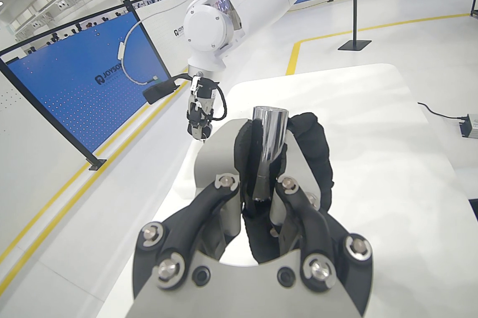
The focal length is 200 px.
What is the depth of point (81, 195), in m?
1.649
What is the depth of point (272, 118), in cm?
10.6
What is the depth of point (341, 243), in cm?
7.1
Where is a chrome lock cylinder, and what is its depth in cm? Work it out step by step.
Position in the image: (269, 138)
Edges: (261, 200), (271, 107)
Apparent span = √((271 - 261)² + (200 - 107)²) = 94 px
True span ≈ 5.2 cm
Distance = focal length × true span / apparent span = 200 × 5.2 / 94 = 11.1 cm
